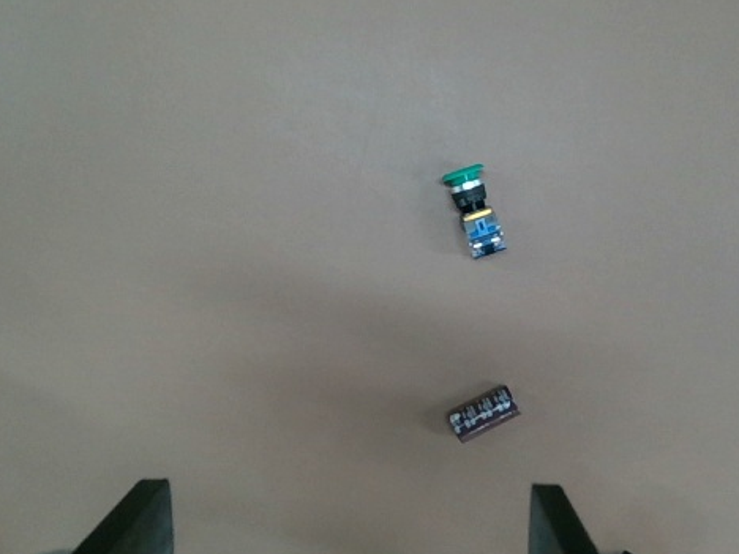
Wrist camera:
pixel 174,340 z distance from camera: 587 mm.
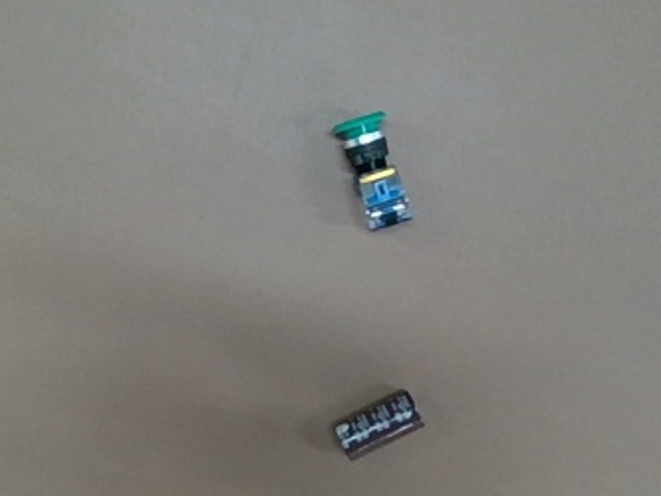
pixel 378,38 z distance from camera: 558 mm.
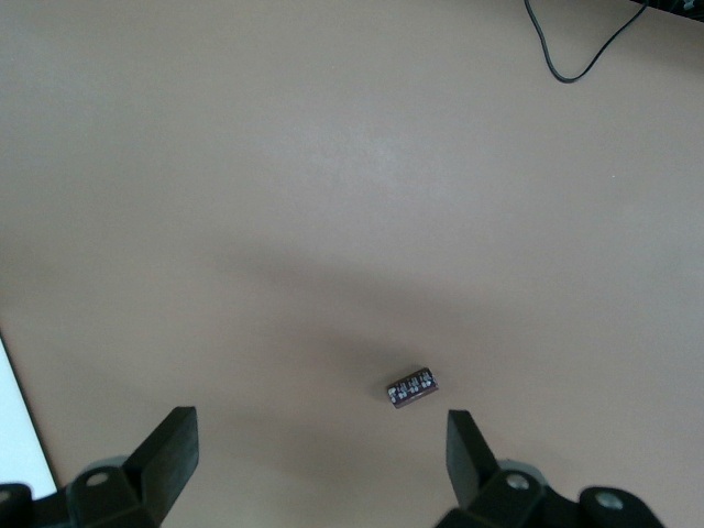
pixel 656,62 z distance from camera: 509 mm.
